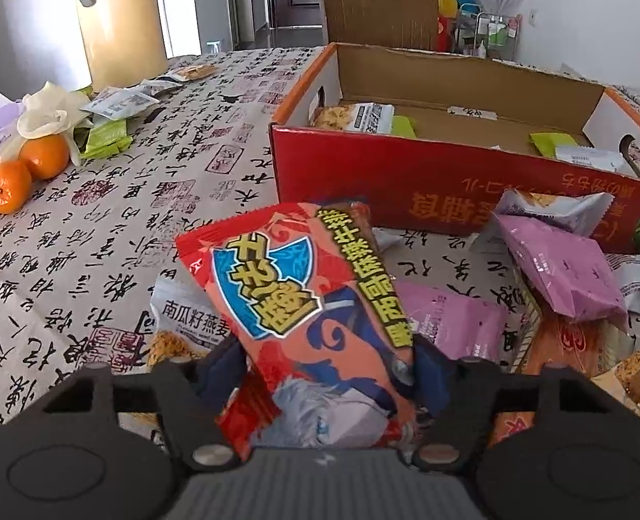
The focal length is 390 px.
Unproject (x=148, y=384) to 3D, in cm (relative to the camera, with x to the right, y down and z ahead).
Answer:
(-4.2, 3.1, 8.5)

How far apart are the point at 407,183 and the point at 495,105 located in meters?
0.248

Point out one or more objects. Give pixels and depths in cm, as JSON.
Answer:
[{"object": "red cardboard box", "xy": [459, 202], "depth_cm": 22.6}, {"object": "red snack packet", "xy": [300, 312], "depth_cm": 14.4}, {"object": "tall beige thermos jug", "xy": [118, 6], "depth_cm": 43.0}, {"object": "desk", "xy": [87, 265], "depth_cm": 23.9}]

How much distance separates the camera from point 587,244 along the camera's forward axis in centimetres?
18.7

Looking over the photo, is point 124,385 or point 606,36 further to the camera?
point 606,36

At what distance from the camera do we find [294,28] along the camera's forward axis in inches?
153.12

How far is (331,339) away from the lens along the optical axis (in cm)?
13.6

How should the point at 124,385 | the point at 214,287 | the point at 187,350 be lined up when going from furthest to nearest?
the point at 187,350 → the point at 214,287 → the point at 124,385

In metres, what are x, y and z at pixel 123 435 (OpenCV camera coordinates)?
(-0.036, 0.032, 0.059)

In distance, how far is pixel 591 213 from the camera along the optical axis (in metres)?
0.188

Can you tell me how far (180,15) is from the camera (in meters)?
2.171

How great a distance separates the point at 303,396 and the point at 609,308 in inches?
6.10

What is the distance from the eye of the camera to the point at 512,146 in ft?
1.124

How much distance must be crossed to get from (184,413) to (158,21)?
2.115ft

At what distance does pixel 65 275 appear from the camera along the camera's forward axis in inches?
9.16

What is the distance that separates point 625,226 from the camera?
8.07 inches

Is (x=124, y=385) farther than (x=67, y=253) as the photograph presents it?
No

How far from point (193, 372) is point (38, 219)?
0.963 feet
